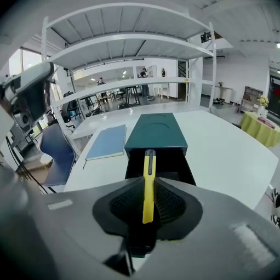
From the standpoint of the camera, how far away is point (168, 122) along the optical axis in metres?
0.277

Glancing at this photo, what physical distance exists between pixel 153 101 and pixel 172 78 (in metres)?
2.902

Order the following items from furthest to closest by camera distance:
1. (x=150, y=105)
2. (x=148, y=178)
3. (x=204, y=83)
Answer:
(x=150, y=105), (x=204, y=83), (x=148, y=178)

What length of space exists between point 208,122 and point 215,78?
106.9 cm

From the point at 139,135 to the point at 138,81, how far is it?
646 millimetres

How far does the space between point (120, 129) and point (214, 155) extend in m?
0.418

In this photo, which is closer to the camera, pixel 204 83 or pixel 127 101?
pixel 204 83

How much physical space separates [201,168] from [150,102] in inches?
134.70

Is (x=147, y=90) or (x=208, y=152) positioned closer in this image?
(x=208, y=152)

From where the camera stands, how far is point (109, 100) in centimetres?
473.7

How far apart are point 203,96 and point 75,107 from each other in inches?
275.09

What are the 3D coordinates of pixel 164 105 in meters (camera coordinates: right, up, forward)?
(0.393, 0.577, 1.267)

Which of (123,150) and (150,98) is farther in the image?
(150,98)

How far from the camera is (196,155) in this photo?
0.225 meters

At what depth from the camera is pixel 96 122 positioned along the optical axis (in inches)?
37.73

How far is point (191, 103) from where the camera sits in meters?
1.356

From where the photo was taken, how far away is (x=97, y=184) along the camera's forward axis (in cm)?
19.6

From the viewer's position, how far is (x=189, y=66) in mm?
1035

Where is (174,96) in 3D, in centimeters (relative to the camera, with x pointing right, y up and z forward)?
(152.6, 199.7, 330.8)

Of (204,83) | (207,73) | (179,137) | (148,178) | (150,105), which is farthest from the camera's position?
(207,73)

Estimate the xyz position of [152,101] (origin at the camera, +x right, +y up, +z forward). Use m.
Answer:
(0.507, 1.718, 3.391)

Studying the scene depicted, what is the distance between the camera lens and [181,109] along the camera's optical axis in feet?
3.436

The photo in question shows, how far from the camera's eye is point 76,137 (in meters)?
0.764
